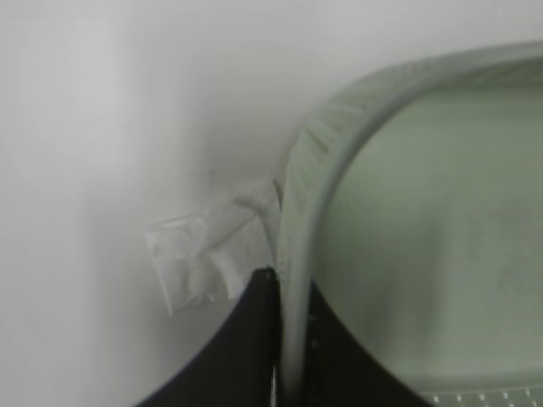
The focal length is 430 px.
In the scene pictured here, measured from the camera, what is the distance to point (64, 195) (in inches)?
7.44

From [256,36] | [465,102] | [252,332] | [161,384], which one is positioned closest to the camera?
[252,332]

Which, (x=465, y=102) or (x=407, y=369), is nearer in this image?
(x=465, y=102)

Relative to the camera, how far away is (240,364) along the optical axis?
0.08 meters

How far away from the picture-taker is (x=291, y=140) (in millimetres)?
203

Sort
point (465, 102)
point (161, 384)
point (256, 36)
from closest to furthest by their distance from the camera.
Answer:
point (465, 102), point (256, 36), point (161, 384)

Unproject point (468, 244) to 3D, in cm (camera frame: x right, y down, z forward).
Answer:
(8.2, 1.7, 18.2)

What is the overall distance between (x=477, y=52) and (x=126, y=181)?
6.73 inches

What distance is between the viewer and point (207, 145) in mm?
196

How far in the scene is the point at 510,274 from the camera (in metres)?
0.19

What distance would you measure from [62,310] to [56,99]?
0.09 m

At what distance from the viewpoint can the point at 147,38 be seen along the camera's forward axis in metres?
0.18

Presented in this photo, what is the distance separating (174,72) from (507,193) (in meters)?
0.15

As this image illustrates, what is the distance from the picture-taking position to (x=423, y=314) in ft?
0.62

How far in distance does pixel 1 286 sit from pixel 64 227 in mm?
37

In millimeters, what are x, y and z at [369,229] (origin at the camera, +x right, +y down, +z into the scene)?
(39, 10, 173)

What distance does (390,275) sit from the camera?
7.08 inches

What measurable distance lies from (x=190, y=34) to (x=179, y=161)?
0.05 metres

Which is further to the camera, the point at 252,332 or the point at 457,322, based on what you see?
the point at 457,322

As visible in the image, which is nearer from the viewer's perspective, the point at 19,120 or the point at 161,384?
the point at 19,120

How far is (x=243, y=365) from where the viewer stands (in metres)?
0.07

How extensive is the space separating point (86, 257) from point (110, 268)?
0.01 m

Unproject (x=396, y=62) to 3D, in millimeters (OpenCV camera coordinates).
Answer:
(59, -67, 204)
